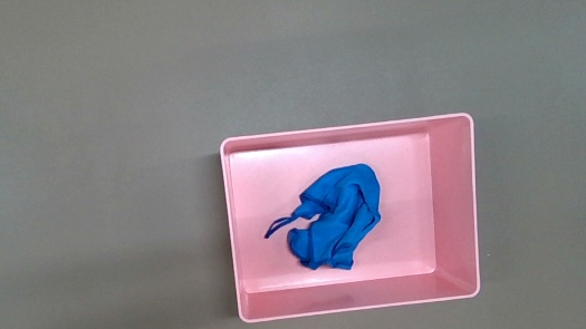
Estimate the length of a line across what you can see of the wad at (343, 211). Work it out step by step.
True size: about 16.9 cm
Edge pixels: (298, 259), (377, 177)
Size in the image = sqrt((377 - 298)^2 + (259 - 177)^2) = 114 px
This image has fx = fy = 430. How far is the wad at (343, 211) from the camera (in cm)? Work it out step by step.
Depth = focal length * true size / size in the image = 430 * 16.9 / 114 = 63.7 cm
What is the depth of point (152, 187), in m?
0.654
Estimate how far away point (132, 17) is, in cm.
62.1
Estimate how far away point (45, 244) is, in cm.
66.6
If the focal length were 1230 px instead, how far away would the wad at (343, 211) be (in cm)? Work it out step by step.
Depth = focal length * true size / size in the image = 1230 * 16.9 / 114 = 182.3 cm
